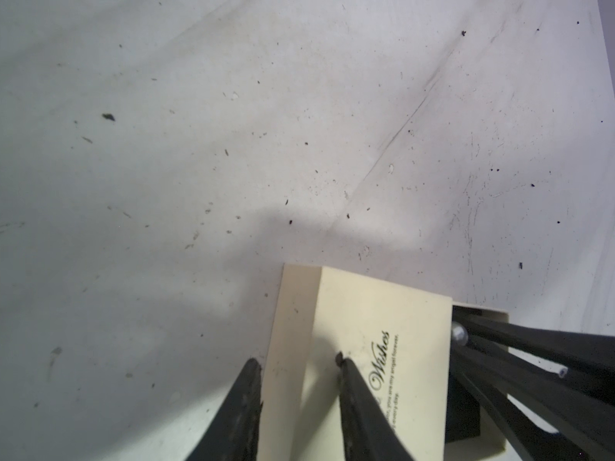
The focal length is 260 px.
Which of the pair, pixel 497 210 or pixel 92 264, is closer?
pixel 92 264

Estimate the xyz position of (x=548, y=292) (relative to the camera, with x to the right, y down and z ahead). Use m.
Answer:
(0.239, 0.057, 0.261)

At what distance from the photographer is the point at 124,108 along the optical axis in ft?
0.325

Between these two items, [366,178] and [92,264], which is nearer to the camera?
[92,264]

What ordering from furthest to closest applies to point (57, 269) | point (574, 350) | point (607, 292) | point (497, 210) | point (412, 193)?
point (607, 292), point (497, 210), point (412, 193), point (574, 350), point (57, 269)

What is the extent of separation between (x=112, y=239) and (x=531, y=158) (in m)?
0.352

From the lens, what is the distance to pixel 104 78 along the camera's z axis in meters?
0.096

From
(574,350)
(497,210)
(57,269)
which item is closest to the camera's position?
(57,269)

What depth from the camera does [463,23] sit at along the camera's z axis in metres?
0.222

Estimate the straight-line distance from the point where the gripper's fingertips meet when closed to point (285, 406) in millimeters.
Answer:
13

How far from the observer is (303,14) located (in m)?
0.142

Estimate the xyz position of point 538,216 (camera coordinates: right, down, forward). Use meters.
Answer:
(0.230, -0.013, 0.263)

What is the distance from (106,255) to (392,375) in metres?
0.120

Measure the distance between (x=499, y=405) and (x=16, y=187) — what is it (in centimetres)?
22.9

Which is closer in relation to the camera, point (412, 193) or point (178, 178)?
point (178, 178)

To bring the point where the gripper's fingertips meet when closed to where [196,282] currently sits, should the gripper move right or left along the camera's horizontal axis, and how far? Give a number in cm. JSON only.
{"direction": "left", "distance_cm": 4.5}

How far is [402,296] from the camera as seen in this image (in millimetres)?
115

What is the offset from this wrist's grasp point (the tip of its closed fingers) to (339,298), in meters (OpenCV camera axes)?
(0.014, -0.025, 0.003)

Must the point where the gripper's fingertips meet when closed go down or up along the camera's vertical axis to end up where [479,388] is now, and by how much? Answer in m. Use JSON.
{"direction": "down", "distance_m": 0.030}

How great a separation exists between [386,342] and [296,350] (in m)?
0.038

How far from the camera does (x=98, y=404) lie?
9.0 cm

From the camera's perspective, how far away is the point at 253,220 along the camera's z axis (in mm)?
121

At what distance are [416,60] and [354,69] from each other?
6.3cm

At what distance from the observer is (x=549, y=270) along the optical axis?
0.873ft

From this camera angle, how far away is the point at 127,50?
0.330ft

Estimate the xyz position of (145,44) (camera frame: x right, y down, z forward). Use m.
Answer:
(-0.066, -0.071, 0.104)

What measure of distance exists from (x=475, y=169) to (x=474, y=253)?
0.065 meters
